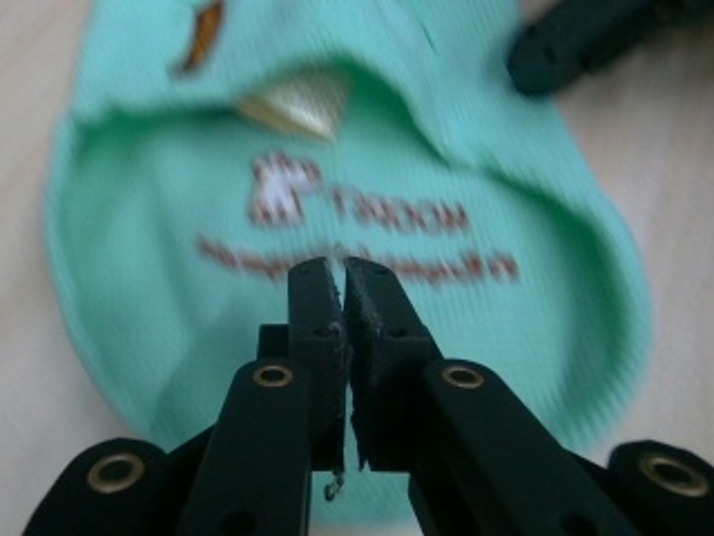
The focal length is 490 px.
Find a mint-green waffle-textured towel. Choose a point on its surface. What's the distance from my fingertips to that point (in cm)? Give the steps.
Where the fingertips would meet: pixel (335, 300), depth: about 11.4 cm
Mint-green waffle-textured towel: pixel (447, 190), depth: about 15.3 cm
Ahead = object depth - fingertip depth = 15.3 - 11.4 = 3.9 cm
Right of the fingertips: about 3.9 cm
Down from the fingertips: about -3.2 cm
Total distance = sqrt(ahead^2 + right^2 + down^2) = sqrt(3.9^2 + 3.9^2 + (-3.2)^2) = 6.4 cm
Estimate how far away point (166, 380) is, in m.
0.127
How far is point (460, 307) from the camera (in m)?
0.140
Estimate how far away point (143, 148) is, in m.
0.148
